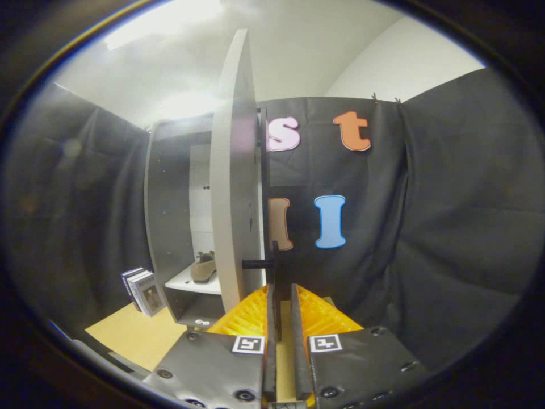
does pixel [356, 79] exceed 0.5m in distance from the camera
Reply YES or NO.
YES
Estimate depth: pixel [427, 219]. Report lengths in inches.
22.5in
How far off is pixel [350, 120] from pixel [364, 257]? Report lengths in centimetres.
82.0cm
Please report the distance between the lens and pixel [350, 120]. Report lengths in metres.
0.812m
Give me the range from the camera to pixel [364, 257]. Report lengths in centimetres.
84.1cm
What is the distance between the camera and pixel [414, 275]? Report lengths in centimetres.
59.9cm
